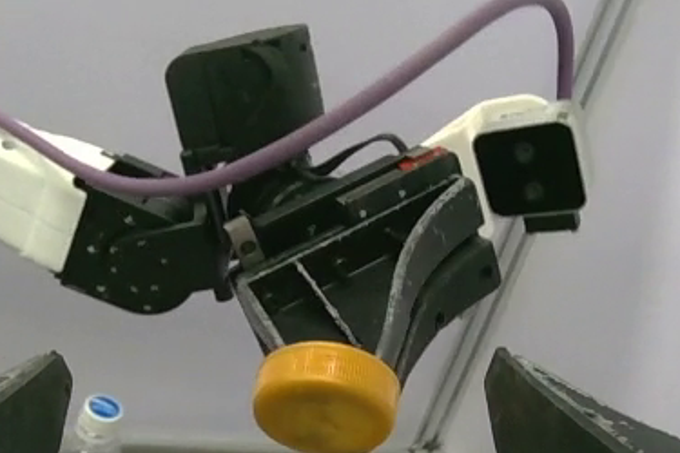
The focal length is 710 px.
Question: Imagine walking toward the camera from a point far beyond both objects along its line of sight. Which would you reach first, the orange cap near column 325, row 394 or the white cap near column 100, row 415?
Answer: the white cap

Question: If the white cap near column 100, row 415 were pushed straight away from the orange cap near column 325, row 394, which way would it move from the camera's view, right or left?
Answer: left

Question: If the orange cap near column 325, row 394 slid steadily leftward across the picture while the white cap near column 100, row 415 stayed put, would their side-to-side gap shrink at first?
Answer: yes

